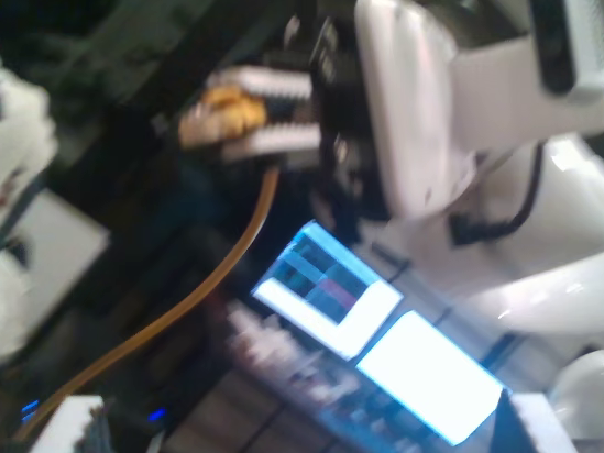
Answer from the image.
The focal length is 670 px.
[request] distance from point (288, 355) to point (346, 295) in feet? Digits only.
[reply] 1.7
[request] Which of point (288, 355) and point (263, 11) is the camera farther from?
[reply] point (263, 11)
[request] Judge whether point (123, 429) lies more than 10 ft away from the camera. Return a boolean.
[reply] false
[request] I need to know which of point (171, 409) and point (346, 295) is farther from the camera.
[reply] point (346, 295)
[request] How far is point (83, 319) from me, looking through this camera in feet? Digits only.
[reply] 6.9
